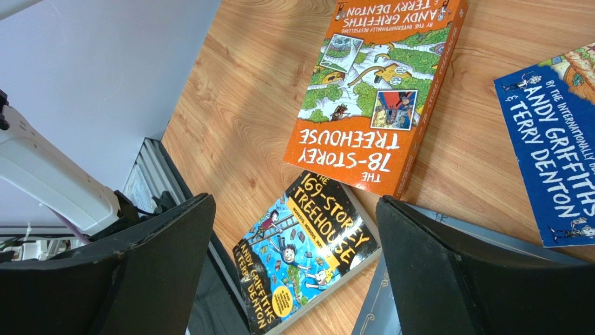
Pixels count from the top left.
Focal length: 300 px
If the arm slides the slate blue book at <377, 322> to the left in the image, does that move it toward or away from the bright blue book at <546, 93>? Away from
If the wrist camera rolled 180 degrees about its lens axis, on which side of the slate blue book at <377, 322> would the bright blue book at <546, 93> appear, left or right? Left
